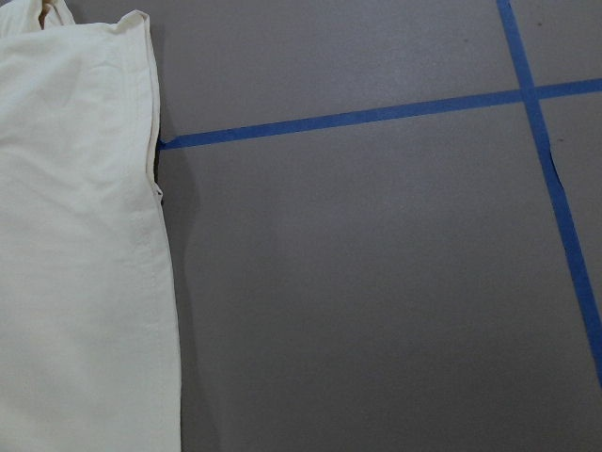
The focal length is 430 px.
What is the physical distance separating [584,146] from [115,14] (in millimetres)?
378

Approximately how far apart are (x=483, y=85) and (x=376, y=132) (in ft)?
0.274

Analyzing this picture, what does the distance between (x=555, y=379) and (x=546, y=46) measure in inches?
9.04

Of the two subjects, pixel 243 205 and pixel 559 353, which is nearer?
pixel 559 353

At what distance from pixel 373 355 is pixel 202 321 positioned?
0.363 feet

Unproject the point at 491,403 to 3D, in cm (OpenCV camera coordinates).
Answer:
(10.9, 10.3, 25.0)

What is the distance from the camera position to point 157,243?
0.297 meters

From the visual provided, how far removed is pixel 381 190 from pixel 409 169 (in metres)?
0.025

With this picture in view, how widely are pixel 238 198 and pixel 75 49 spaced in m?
0.199

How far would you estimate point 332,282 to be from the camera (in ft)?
0.921

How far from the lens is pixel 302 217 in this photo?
296mm

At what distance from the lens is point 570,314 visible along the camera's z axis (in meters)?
0.260

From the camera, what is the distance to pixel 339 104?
31.9 centimetres

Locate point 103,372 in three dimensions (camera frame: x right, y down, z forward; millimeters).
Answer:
(-125, 93, 274)

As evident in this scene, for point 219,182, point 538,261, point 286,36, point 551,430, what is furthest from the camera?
point 286,36

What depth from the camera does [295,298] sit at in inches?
11.03

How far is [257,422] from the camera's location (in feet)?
0.854

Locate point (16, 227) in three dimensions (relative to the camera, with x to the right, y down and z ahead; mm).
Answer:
(-202, 2, 307)

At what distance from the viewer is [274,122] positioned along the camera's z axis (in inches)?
12.62

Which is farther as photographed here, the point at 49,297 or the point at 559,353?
the point at 49,297

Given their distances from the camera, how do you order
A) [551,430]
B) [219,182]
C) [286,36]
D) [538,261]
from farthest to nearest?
[286,36] → [219,182] → [538,261] → [551,430]

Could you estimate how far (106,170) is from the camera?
12.52 inches

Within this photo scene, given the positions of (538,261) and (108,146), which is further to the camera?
(108,146)
